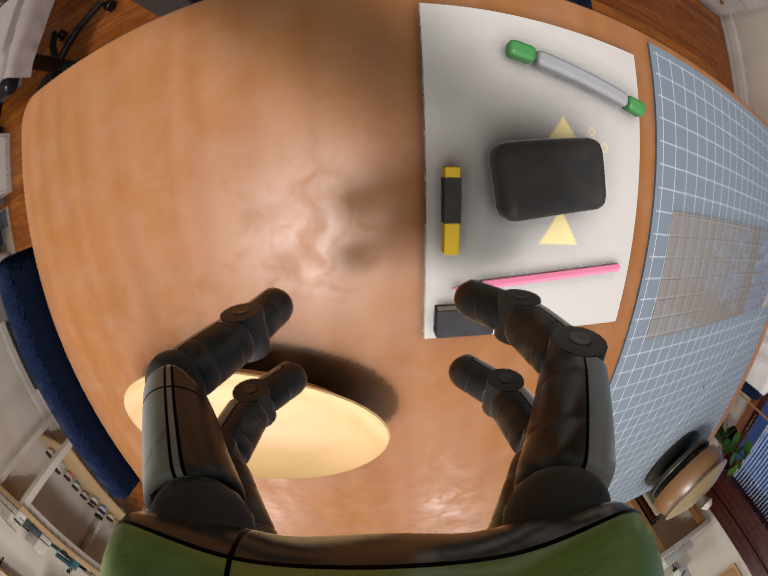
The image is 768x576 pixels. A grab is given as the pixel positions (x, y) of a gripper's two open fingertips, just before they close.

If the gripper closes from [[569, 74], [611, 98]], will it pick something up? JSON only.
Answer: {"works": false, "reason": "too_narrow"}

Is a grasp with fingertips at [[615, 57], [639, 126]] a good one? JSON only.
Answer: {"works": false, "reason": "off_balance"}

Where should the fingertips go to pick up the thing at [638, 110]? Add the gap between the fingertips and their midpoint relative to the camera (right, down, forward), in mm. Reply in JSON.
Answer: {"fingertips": [[578, 99], [580, 63]], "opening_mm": 36, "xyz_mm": [164, -173, 186]}

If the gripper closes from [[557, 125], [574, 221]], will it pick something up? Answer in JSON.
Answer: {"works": true}

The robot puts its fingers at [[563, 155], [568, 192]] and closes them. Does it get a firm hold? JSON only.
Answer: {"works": false, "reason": "too_narrow"}

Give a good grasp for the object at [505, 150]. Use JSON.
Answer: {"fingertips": [[536, 125], [547, 225]]}

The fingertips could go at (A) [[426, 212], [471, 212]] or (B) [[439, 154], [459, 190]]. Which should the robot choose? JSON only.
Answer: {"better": "A", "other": "finger_hits_object"}

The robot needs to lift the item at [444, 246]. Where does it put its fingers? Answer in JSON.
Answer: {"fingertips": [[426, 210], [471, 211]]}

